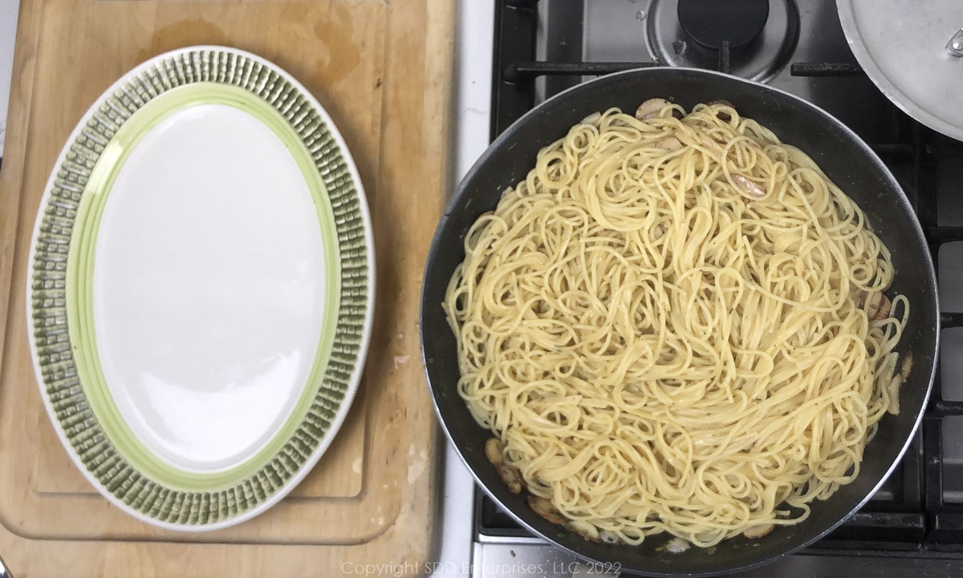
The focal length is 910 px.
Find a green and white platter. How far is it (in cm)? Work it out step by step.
Position in the image: (201, 289)
Opposite edges: (184, 527), (216, 46)
Span in pixels = sqrt((216 - 184)^2 + (527 - 46)^2) = 482 px
Physical span ≈ 33.7 cm
Depth = focal length * physical span / span in pixels = 910 * 33.7 / 482 = 63.6 cm
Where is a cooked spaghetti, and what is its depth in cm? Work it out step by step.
Position in the image: (674, 330)
Opposite edges: (466, 253), (897, 407)
Span in pixels = sqrt((897 - 466)^2 + (407 - 253)^2) = 458 px
Physical span ≈ 29.8 cm
Depth = focal length * physical span / span in pixels = 910 * 29.8 / 458 = 59.2 cm
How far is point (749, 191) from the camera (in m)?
0.600
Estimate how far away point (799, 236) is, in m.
0.595
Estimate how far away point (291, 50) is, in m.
0.678
